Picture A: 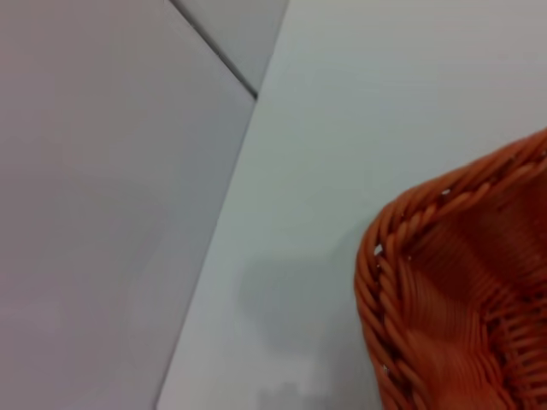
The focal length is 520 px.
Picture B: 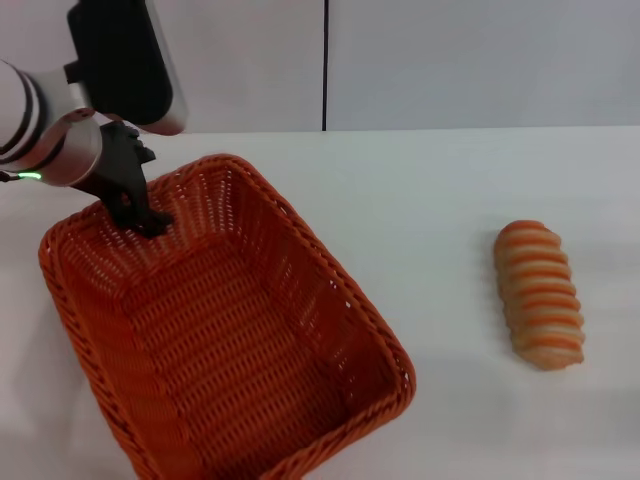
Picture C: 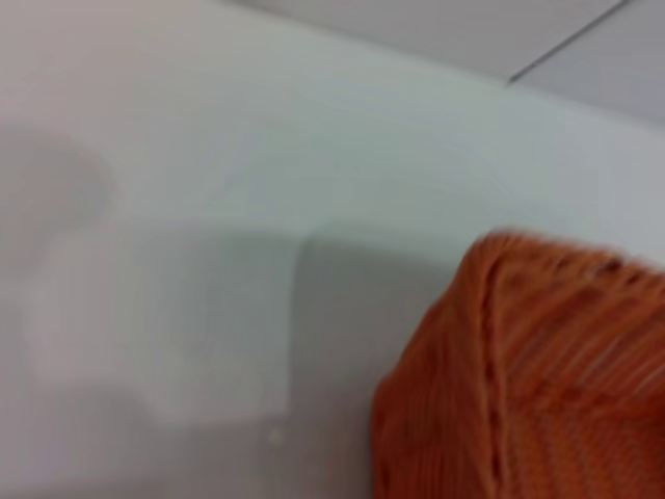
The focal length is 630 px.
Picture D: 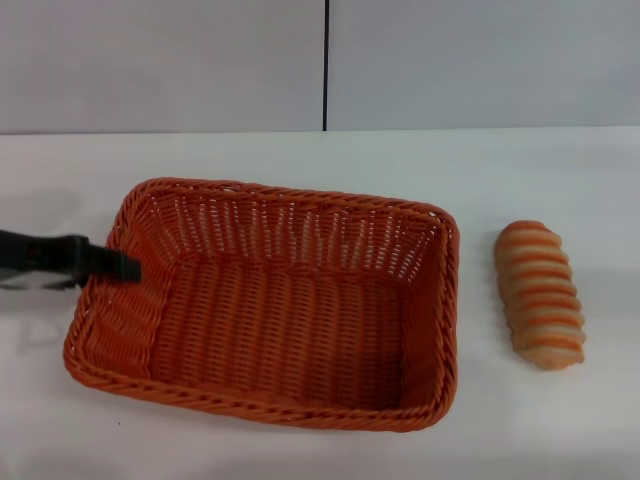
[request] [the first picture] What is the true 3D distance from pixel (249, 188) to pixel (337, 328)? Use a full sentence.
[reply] Pixel (337, 328) lies at a distance from pixel (249, 188) of about 11.1 cm.
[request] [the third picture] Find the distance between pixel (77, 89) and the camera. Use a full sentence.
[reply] From where the picture was taken, pixel (77, 89) is about 27.0 cm away.
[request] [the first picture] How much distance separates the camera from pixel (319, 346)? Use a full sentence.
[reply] The range from the camera to pixel (319, 346) is 30.4 cm.
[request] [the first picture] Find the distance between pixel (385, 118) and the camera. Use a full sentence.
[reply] Judging by eye, pixel (385, 118) is 33.0 cm from the camera.
